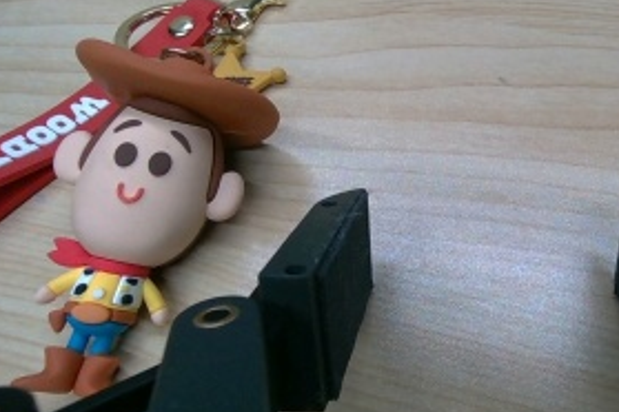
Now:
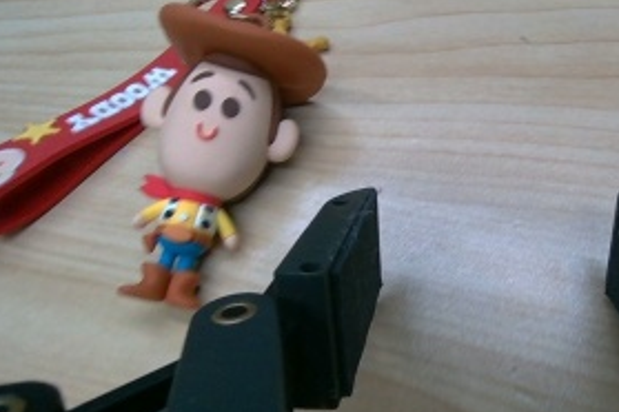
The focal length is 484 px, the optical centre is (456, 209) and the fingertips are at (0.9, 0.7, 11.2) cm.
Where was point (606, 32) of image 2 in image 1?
[592, 75]
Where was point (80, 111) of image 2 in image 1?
out of view
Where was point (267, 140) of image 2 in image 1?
[205, 197]
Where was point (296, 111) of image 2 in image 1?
[244, 155]
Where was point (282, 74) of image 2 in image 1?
[225, 121]
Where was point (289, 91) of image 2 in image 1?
[235, 138]
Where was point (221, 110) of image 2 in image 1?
[148, 166]
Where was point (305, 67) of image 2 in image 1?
[251, 114]
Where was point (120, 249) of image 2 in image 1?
[28, 318]
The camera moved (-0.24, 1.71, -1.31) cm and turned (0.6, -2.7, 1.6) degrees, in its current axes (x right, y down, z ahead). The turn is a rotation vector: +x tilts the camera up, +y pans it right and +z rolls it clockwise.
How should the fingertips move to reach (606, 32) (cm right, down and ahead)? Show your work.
Match in image 1: (592, 75)
Lens distortion: small
With the camera's turn undone = (592, 75) rotated by (-0.6, 2.7, -1.6) degrees = (613, 74)
Parallax in y = 74 - 32 = 42 px
Pixels from centre = 74 - 209 = -135 px
Depth = (focal length × move down - pixels from centre × move ahead) / parallax = (484 × 1.71 - (-135) × (-1.31)) / 42 = (827.64 - 176.85) / 42 = 650.79 / 42 = 15.5 cm
Right of the camera = (x - centre x) × depth / focal length = (606 - 456) × 15.5 / 484 = 4.8 cm
Down from the camera = (y - centre y) × depth / focal length = (32 - 209) × 15.5 / 484 = -5.7 cm
From the fingertips = (right, down, depth) - fingertips = (4.8, -5.7, 15.5) - (0.9, 0.7, 11.2) = (3.9, -6.4, 4.3) cm
Would closing now pinch that exact spot? no
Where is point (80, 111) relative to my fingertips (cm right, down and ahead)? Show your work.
Match in image 1: out of view, so can't triangulate
Estimated depth ≈ 13.5 cm
Right of the camera = (x - centre x) × depth / focal length = (80 - 456) × 13.5 / 484 = -10.5 cm
Down from the camera = (y - centre y) × depth / focal length = (111 - 209) × 13.5 / 484 = -2.7 cm
From the fingertips = (right, down, depth) - fingertips = (-10.5, -2.7, 13.5) - (0.9, 0.7, 11.2) = (-11.4, -3.4, 2.3) cm
Would closing now pinch that exact spot? no
